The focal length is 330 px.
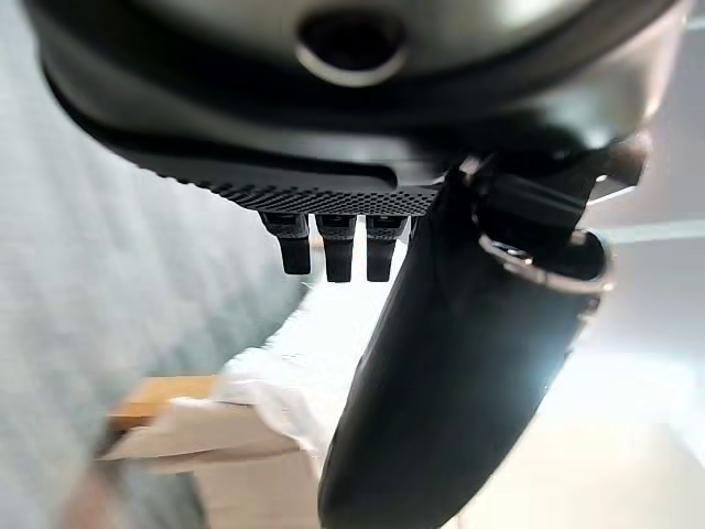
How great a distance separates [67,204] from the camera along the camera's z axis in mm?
737

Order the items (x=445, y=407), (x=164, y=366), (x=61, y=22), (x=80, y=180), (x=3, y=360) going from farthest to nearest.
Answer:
(x=164, y=366), (x=80, y=180), (x=3, y=360), (x=445, y=407), (x=61, y=22)

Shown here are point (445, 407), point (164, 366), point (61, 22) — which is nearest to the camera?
point (61, 22)

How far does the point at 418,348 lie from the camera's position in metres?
0.061

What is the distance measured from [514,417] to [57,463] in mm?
997

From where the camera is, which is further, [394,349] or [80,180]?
[80,180]

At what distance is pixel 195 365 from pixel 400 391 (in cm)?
120.9

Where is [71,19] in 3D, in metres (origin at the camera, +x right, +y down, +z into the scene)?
(-0.036, -0.031, 0.039)

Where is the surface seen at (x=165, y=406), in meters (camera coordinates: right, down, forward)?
(-0.488, 0.309, 0.805)

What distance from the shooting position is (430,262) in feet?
0.197

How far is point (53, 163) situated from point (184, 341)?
0.571m

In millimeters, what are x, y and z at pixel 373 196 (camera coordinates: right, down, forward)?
(2, -23, 95)

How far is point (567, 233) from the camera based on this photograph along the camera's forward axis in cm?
6.1

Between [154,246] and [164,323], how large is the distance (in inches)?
8.91

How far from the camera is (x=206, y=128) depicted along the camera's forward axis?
53 millimetres

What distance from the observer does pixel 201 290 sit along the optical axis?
113.6 centimetres

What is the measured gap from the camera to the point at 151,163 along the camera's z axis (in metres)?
0.061

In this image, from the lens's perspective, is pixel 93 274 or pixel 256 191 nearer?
pixel 256 191

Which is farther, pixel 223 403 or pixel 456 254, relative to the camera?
pixel 223 403

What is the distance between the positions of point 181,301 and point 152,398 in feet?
1.044

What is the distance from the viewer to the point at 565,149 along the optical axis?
0.185 ft

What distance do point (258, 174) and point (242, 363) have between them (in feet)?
2.615

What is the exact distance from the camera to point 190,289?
42.84 inches
